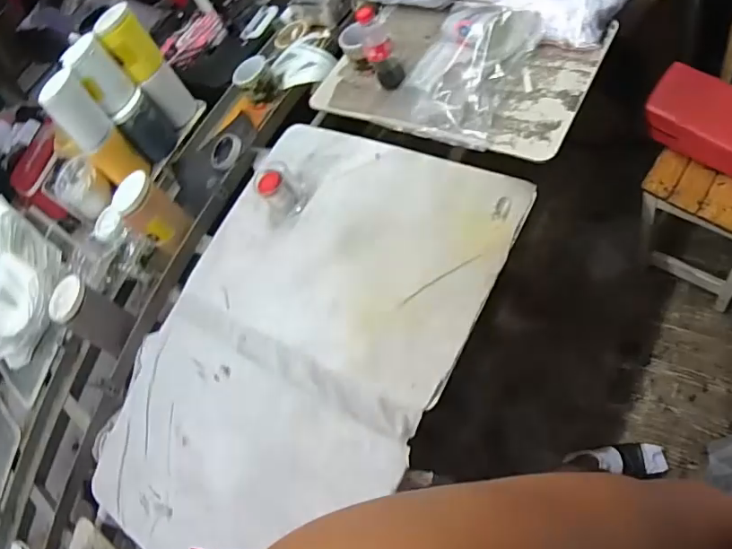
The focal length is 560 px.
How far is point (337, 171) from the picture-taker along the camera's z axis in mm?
1019

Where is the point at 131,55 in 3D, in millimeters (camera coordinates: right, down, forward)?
(-549, -459, 1091)

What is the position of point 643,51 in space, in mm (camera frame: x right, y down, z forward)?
(796, -672, 1404)

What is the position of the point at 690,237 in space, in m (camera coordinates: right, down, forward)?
(0.966, -0.109, 1.460)

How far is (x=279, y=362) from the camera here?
0.887m

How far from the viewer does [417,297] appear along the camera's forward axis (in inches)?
33.43

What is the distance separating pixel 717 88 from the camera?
1037 millimetres

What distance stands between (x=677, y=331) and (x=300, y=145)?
3.625 ft

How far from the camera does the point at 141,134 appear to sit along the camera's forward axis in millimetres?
1192

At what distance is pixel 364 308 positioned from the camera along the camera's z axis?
2.868 ft

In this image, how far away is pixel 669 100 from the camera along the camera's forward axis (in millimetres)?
1079

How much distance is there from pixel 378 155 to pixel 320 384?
0.427m

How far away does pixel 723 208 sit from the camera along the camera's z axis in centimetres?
102.7

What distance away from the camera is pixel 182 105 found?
48.69 inches
